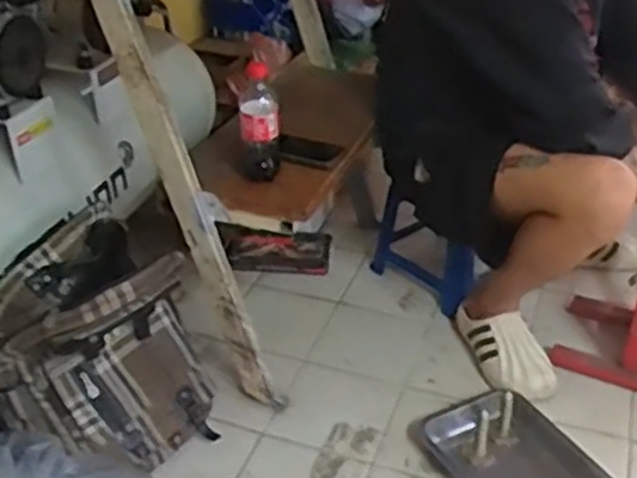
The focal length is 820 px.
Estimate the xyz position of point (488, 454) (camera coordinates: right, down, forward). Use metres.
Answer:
(0.278, 0.352, 1.348)

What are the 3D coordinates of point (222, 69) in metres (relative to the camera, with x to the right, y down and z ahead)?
(-0.246, -0.435, 2.082)

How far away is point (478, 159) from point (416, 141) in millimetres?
119

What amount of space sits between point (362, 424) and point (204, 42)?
128.7cm

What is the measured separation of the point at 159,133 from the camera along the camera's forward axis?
126.0 centimetres

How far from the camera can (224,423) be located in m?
1.35

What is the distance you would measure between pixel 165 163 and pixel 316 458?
0.53 metres

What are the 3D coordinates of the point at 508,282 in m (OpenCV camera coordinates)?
(0.328, 0.075, 1.410)

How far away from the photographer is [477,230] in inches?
57.67

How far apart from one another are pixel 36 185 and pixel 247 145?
33.0cm

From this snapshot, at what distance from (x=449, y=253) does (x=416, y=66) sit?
47.8 centimetres

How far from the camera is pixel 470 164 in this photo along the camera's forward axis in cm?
136.8

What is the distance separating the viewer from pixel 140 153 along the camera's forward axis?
148.6 centimetres

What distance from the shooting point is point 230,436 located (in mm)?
1349

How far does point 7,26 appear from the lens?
111.8cm

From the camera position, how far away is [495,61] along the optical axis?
49.78 inches

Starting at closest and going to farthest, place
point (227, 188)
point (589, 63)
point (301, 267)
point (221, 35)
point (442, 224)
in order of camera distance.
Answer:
point (589, 63) → point (227, 188) → point (442, 224) → point (301, 267) → point (221, 35)

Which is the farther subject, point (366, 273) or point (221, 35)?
point (221, 35)

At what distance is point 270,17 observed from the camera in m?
2.39

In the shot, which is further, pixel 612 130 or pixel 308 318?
pixel 308 318

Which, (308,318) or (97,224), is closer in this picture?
(97,224)

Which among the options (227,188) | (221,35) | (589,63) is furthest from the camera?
(221,35)

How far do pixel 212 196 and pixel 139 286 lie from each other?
20.2 centimetres
